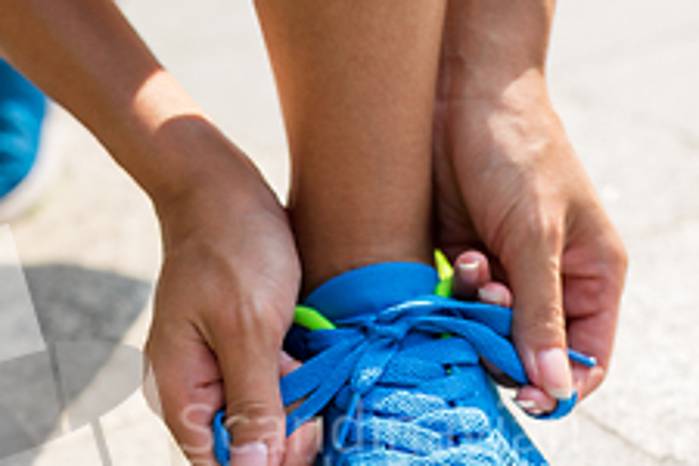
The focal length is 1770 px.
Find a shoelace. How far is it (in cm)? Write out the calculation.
Pixel: (408, 402)
Opposite edges: (219, 414), (573, 405)
Apparent size = √((573 - 219)² + (414 - 405)²) = 354 px
True size ≈ 14.3 cm
Depth = focal length × true size / apparent size = 1770 × 14.3 / 354 = 71.5 cm
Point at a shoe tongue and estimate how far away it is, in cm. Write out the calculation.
Pixel: (371, 290)
Opposite edges: (306, 306), (436, 274)
Apparent size = √((436 - 306)² + (306 - 274)²) = 134 px
True size ≈ 5.5 cm
Depth = focal length × true size / apparent size = 1770 × 5.5 / 134 = 72.6 cm
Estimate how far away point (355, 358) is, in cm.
72.2
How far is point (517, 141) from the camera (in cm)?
74.0
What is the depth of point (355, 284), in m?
0.731
